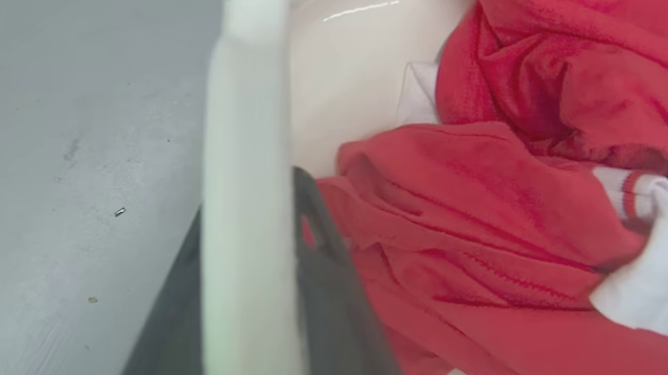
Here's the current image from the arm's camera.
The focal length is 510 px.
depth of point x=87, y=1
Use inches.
17 in
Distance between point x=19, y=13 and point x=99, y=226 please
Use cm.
21 cm
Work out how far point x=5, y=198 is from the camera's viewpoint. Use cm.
43 cm
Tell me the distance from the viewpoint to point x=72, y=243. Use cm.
43 cm
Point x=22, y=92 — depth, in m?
0.43 m
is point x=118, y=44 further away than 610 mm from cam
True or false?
False
